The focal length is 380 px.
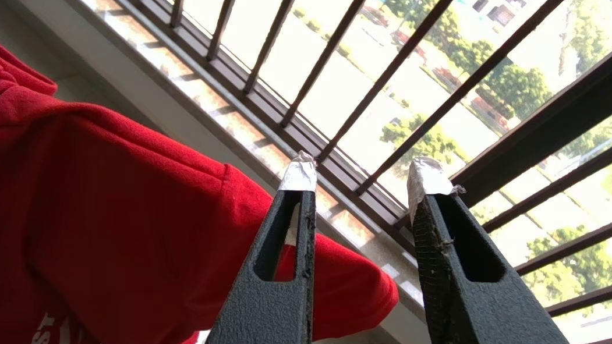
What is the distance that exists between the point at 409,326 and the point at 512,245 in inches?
13.01

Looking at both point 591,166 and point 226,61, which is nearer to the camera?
point 591,166

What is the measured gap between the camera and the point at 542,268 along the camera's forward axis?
81.9 cm

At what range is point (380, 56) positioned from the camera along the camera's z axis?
0.78 metres

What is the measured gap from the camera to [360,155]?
0.96 meters

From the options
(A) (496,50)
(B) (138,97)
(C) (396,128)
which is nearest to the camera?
(A) (496,50)

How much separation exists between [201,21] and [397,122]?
57.7cm

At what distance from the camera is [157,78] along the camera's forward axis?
1.01 metres

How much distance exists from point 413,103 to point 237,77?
45.6cm

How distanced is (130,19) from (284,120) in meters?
0.50

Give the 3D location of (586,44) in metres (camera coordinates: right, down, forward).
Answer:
(0.446, -0.203, 0.569)

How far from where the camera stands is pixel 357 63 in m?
0.82

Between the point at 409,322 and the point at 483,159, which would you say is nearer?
the point at 483,159

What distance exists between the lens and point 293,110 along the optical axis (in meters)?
0.93

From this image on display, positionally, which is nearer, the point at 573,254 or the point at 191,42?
the point at 573,254

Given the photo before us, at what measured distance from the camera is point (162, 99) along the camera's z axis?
1.06 m

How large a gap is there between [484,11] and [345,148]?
0.45 meters

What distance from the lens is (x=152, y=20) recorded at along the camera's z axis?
3.314ft

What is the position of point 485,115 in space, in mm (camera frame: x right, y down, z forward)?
(363, -114, 740)

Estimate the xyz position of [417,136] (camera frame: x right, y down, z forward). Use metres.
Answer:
(0.240, -0.076, 0.793)

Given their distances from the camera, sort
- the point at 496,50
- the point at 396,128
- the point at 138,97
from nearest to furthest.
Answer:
the point at 496,50
the point at 396,128
the point at 138,97

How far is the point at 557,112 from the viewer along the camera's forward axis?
0.62 metres

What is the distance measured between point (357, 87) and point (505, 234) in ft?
1.57
